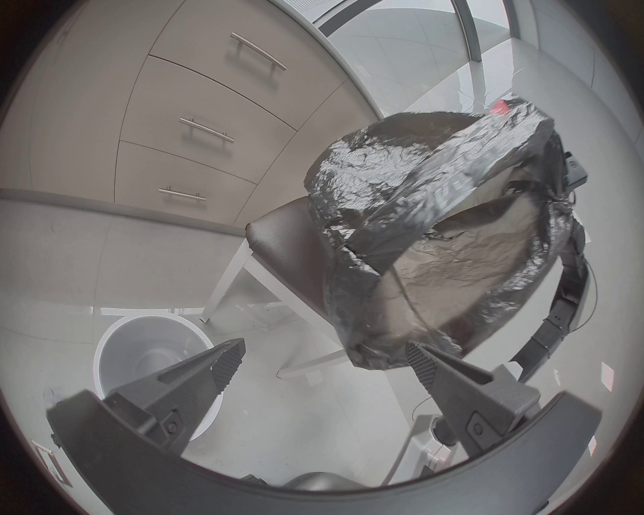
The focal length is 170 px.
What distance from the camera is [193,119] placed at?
0.954ft

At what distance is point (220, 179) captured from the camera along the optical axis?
477 mm

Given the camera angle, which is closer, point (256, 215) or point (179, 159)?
point (179, 159)

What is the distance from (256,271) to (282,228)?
97 millimetres

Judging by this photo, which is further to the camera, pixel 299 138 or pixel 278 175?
pixel 278 175

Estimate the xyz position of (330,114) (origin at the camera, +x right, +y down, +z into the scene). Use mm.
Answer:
(25, -425, 428)

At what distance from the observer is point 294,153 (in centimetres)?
51.0

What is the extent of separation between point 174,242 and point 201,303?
26.3cm

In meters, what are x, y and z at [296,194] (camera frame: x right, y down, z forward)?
(-0.104, -0.251, 0.675)

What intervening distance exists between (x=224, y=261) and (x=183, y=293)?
22.7 cm

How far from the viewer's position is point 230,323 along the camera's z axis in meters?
0.552

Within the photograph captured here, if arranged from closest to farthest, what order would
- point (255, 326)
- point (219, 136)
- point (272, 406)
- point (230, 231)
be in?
1. point (219, 136)
2. point (272, 406)
3. point (255, 326)
4. point (230, 231)

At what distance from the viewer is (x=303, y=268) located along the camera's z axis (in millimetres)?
283

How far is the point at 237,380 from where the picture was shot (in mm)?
450

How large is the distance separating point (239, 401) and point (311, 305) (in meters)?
0.445

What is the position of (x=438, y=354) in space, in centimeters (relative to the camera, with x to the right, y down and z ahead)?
(5.7, 4.8, 6.9)

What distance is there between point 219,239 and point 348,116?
707 millimetres

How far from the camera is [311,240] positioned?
0.336 metres

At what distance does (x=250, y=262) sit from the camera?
1.012ft

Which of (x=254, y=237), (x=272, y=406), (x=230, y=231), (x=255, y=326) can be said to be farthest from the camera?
(x=230, y=231)

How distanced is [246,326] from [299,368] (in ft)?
0.830

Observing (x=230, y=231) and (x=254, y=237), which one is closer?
(x=254, y=237)

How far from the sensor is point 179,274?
0.502 metres
